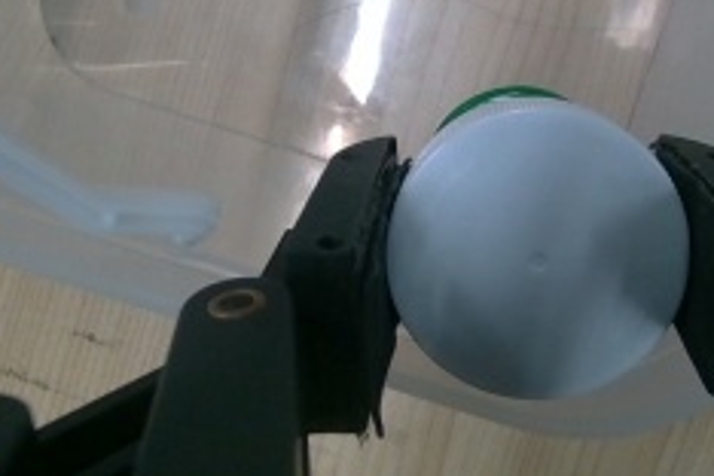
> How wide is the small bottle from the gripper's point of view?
approx. 0.037 metres
